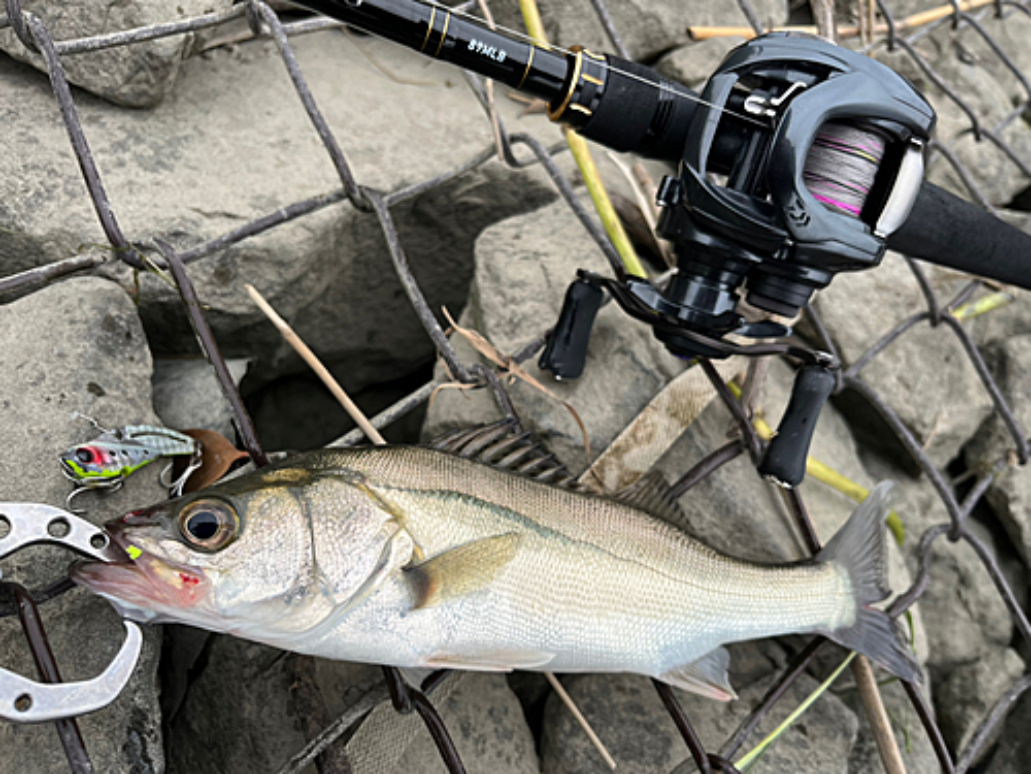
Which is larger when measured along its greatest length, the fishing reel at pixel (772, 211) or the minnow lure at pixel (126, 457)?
fishing reel

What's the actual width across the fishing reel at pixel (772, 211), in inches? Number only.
3.4

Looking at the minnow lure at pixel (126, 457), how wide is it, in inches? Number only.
0.9

